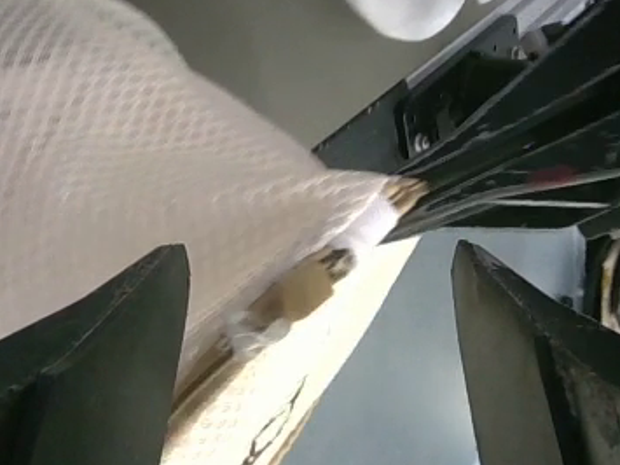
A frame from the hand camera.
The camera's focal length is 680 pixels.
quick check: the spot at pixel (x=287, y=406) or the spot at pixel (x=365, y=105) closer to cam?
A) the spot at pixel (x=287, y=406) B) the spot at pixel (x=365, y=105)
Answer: A
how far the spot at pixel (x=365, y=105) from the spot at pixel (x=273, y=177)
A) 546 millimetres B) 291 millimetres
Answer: B
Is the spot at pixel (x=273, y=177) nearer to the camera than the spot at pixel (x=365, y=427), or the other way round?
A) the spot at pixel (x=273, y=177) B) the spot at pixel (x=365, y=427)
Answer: A
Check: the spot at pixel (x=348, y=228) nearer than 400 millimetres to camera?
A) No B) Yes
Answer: B
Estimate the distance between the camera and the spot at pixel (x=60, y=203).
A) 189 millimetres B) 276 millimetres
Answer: A
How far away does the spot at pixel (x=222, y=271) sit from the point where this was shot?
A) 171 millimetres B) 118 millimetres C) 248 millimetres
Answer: A
